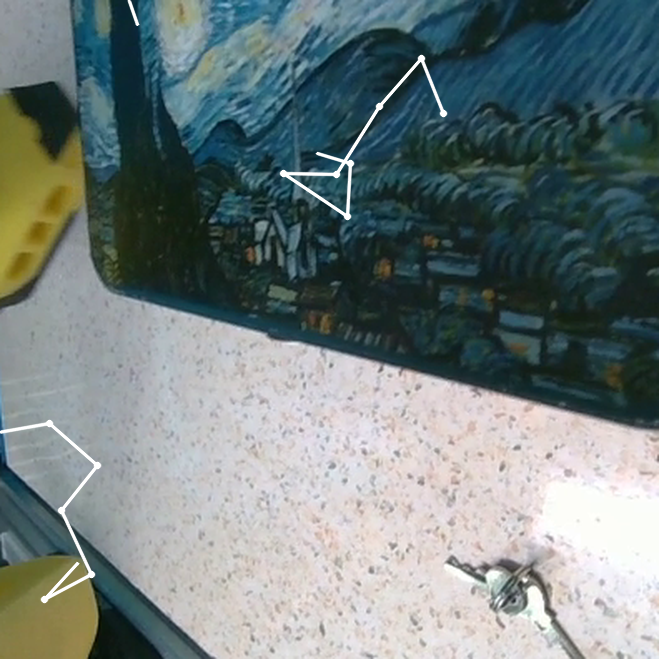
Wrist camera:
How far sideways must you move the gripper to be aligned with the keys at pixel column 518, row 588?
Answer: right 3.2 cm
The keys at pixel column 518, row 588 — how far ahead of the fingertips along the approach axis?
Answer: approx. 6.4 cm
